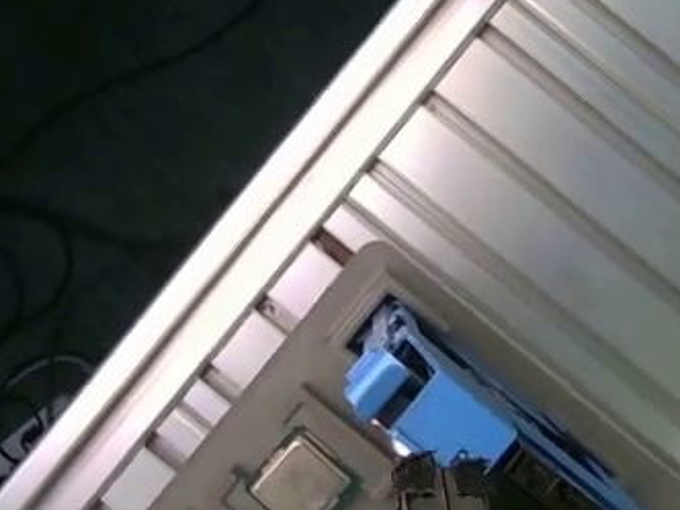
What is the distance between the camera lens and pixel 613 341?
0.361 m

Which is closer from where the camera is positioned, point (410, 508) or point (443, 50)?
point (410, 508)

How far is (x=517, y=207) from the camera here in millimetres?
360

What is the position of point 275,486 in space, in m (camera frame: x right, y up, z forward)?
(-0.027, -0.097, 0.351)

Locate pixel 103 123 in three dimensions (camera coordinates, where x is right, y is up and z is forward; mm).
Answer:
(-339, 189, 1167)

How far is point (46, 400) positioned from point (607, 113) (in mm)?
1044

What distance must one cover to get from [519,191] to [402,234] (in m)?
0.056

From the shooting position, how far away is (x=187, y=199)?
1169 mm

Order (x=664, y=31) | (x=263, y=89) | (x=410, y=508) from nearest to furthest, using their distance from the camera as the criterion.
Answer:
(x=410, y=508), (x=664, y=31), (x=263, y=89)

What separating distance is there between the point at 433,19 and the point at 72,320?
37.68 inches

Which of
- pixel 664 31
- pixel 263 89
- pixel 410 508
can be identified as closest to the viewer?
pixel 410 508

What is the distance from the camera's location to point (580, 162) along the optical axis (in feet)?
1.174

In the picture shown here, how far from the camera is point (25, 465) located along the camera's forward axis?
37.6cm

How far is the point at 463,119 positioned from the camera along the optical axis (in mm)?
360

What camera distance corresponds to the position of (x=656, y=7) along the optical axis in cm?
35.3

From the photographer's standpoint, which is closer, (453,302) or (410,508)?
(410,508)

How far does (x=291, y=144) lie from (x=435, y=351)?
0.159m

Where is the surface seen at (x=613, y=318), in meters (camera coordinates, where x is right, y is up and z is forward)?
(0.123, -0.028, 0.360)

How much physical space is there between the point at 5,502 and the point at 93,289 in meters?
0.838

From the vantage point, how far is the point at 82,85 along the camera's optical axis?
1164 mm

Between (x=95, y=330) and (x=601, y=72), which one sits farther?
(x=95, y=330)

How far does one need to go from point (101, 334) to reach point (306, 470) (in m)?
0.903

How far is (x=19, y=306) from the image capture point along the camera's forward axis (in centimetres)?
119.6
